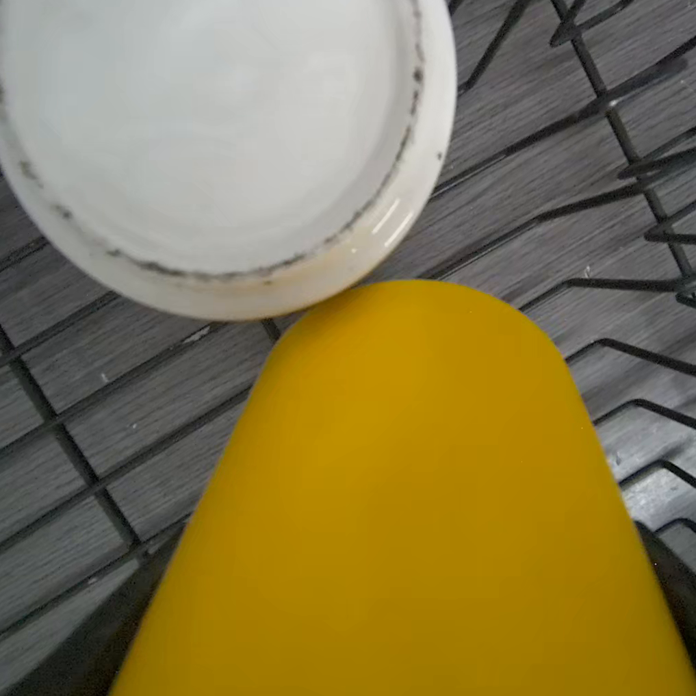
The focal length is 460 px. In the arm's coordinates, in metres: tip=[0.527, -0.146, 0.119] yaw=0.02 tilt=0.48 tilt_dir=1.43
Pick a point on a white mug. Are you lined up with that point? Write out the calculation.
White mug: at (218, 72)
Spot straight below the gripper: (383, 427)
Offset right in the image ≈ -0.029 m
Offset up in the image ≈ 0.082 m
Image right, in the arm's axes = (cos(yaw), sin(yaw)) = (cos(0.02), sin(0.02)) = (1.000, 0.020)
Image up, in the arm's axes = (-sin(yaw), cos(yaw)) = (-0.020, 1.000)
Move = offset right * image right + offset up * image up = -0.029 * (1.000, 0.020) + 0.082 * (-0.020, 1.000) = (-0.031, 0.081) m
Target = tip + move = (0.527, -0.146) + (-0.031, 0.081) = (0.496, -0.065) m
Distance to move = sqrt((-0.031)^2 + 0.081^2) = 0.087 m
Lined up (within 0.02 m)? 0.087 >= 0.02, so no
